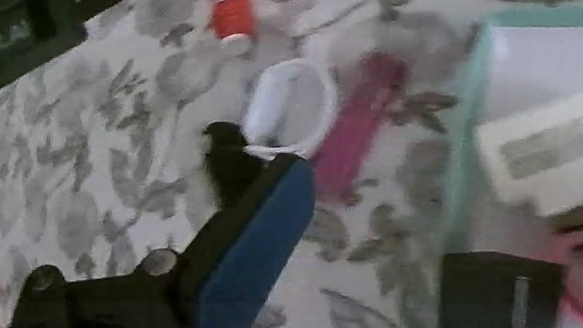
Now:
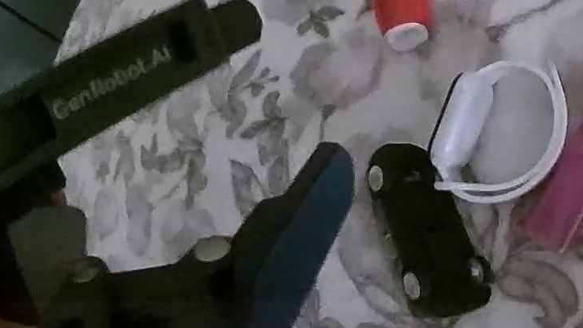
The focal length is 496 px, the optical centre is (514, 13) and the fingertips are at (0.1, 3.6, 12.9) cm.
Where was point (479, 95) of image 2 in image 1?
[277, 84]
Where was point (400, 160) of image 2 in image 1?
[223, 135]
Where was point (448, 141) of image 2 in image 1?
[254, 117]
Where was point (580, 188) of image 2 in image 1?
[346, 153]
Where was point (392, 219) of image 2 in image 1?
[219, 179]
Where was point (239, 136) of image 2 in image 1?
[115, 128]
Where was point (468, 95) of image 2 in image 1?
[268, 84]
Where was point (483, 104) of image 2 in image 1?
[281, 92]
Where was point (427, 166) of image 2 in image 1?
[239, 136]
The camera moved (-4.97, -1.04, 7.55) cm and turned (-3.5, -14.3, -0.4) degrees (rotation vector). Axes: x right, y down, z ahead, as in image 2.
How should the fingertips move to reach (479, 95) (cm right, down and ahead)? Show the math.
Same point in image 1: (277, 84)
Lens distortion: too large to triangulate
Depth ≈ 18.8 cm
Right of the camera = (x − centre x) × depth ÷ focal length = (479 − 514) × 18.8 ÷ 496 = -1.3 cm
Down from the camera = (y − centre y) × depth ÷ focal length = (95 − 13) × 18.8 ÷ 496 = 3.1 cm
From the fingertips = (right, down, depth) − fingertips = (-1.3, 3.1, 18.8) − (0.1, 3.6, 12.9) = (-1.4, -0.5, 5.9) cm
Between the fingers? no
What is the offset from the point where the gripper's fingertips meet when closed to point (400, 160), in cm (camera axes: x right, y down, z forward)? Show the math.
Same point in image 1: (223, 135)
Lens distortion: too large to triangulate
Depth ≈ 18.5 cm
Right of the camera ≈ -4.5 cm
Down from the camera ≈ 5.8 cm
From the fingertips = (right, down, depth) − fingertips = (-4.5, 5.8, 18.5) − (0.1, 3.6, 12.9) = (-4.6, 2.2, 5.6) cm
Between the fingers? no
